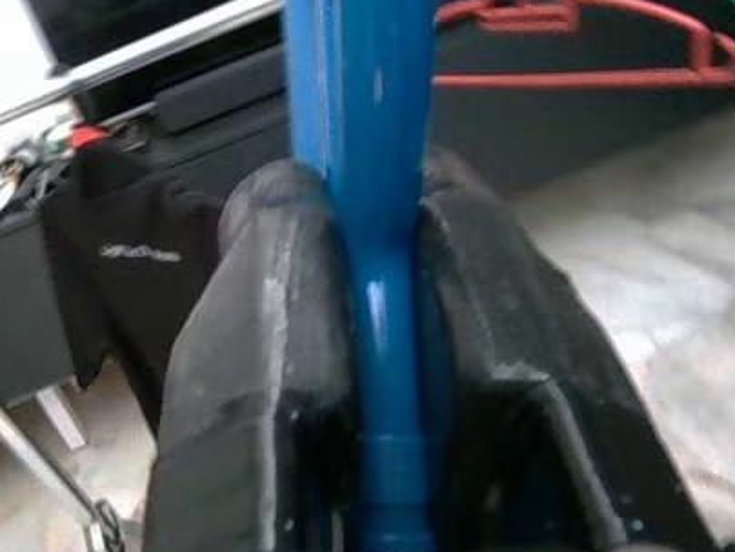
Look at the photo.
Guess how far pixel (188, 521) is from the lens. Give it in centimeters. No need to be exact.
around 7cm

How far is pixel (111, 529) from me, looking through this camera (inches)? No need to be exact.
around 33in

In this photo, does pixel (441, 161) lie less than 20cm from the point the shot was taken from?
yep

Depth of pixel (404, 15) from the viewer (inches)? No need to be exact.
around 3in

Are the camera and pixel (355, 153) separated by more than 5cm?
yep

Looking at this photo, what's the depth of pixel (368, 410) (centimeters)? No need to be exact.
around 8cm

